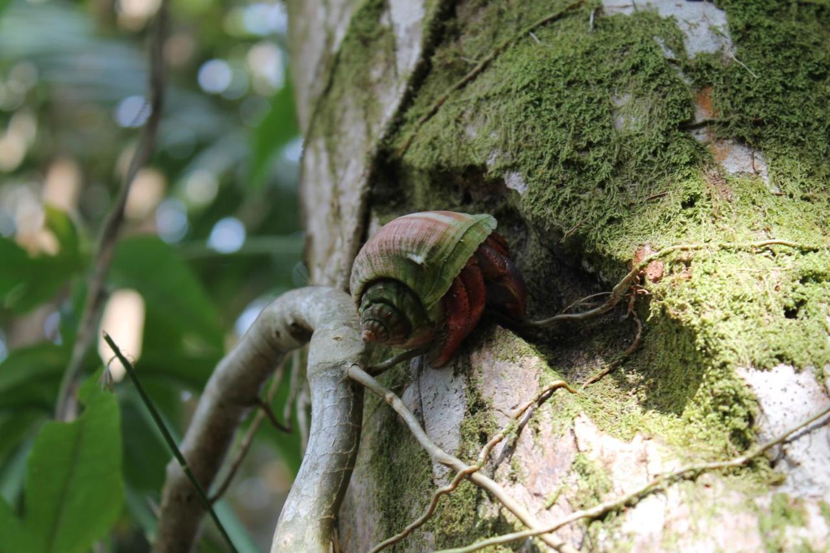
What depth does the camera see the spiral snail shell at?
410 mm
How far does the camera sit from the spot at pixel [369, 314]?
414 mm
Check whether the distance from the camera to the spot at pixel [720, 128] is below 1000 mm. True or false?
True
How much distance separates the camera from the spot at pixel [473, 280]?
421 mm
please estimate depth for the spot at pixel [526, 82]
452 mm
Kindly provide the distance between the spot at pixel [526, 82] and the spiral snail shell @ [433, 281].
105 mm
